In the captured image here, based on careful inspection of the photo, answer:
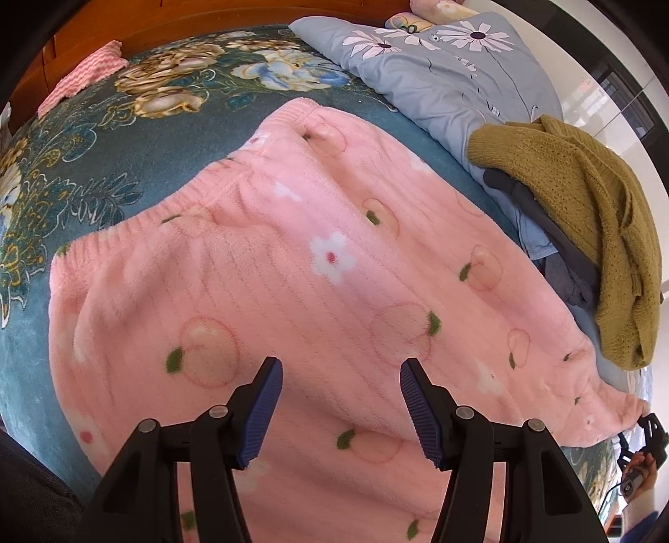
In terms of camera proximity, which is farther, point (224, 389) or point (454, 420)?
point (224, 389)

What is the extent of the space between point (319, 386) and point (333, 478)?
0.199ft

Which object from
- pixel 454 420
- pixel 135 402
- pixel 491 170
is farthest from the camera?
pixel 491 170

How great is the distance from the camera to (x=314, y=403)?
0.139m

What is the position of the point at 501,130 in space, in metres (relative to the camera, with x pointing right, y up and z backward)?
(0.233, 0.234, -0.255)

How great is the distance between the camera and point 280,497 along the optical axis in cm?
11.4

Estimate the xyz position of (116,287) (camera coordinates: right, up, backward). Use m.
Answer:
(-0.129, 0.004, -0.109)

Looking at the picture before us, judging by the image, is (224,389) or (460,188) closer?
(224,389)

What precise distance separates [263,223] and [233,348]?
0.081 meters

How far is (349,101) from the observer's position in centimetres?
29.7

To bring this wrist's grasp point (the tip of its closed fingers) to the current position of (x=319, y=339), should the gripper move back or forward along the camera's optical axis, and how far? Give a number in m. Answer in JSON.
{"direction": "forward", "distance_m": 0.021}

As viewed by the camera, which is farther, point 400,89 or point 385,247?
point 400,89

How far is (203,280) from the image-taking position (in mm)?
139

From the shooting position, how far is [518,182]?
0.230 metres

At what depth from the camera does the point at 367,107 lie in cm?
30.2

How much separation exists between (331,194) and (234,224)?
0.067m

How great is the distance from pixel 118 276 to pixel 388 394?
0.589ft

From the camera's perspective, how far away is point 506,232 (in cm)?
29.4

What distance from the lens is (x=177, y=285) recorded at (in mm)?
132

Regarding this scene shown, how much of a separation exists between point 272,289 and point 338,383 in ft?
0.223

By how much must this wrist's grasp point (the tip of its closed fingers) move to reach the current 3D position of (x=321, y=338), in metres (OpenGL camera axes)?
(-0.010, 0.008, -0.021)

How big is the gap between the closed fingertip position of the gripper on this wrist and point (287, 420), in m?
0.048

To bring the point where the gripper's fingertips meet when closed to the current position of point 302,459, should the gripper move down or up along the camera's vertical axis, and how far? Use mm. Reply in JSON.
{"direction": "down", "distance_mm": 62}

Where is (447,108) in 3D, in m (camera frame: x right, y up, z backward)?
(0.162, 0.275, -0.282)

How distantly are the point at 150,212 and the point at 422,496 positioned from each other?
0.890ft

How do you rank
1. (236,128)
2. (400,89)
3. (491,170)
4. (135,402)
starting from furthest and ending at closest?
(400,89) > (491,170) > (236,128) > (135,402)

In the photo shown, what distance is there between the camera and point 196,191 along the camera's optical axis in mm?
151
